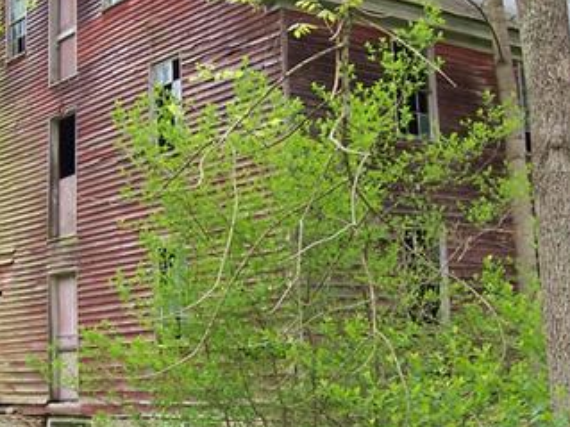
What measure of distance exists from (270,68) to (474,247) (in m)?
3.66

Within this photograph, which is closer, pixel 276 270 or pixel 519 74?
pixel 276 270

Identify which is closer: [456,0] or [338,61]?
[338,61]

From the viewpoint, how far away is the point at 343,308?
7656 mm

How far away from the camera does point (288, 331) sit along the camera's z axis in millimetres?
8045

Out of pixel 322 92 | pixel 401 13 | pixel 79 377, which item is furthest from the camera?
pixel 401 13

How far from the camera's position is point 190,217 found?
8.37 metres

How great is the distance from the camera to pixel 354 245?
7.82 metres

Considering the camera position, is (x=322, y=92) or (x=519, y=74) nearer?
(x=322, y=92)

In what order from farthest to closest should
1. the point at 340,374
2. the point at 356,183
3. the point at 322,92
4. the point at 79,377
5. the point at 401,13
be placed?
1. the point at 401,13
2. the point at 79,377
3. the point at 340,374
4. the point at 322,92
5. the point at 356,183

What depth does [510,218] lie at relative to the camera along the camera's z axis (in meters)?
14.8

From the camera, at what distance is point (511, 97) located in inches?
443

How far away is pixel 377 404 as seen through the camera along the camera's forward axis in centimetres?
680

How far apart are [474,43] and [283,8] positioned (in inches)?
133

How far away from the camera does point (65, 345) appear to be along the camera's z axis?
55.8 feet

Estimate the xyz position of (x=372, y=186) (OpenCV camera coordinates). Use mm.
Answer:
(618, -191, 7378)

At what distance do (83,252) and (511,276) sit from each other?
6671 millimetres

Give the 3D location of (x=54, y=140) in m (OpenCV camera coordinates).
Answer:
(-3.94, -1.25, 17.51)

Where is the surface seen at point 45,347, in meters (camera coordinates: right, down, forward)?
(-3.96, 2.22, 17.08)

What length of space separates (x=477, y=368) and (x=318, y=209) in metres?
1.94

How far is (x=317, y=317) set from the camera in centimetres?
742

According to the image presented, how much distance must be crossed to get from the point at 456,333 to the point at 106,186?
896 cm

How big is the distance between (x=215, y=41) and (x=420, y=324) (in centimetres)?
691
